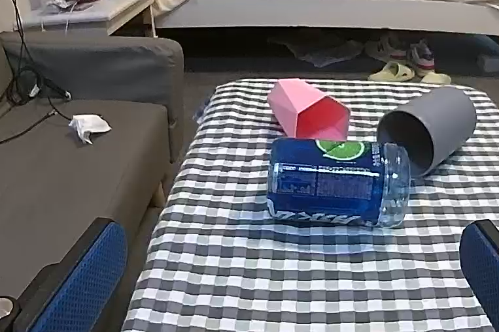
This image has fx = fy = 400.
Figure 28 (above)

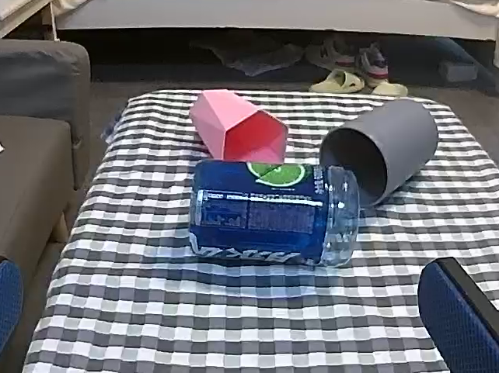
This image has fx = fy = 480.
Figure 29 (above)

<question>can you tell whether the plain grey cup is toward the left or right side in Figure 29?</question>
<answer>Right</answer>
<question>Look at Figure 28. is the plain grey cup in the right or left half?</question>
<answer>Right</answer>
